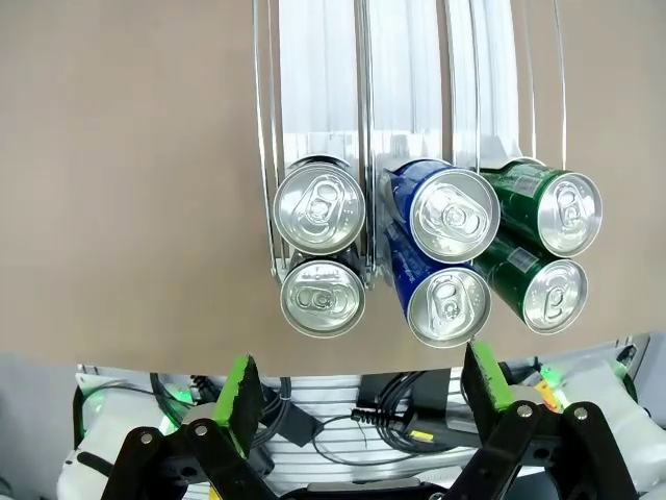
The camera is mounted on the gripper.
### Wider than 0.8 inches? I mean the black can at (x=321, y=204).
yes

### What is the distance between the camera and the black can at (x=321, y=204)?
About 21 centimeters from the camera.

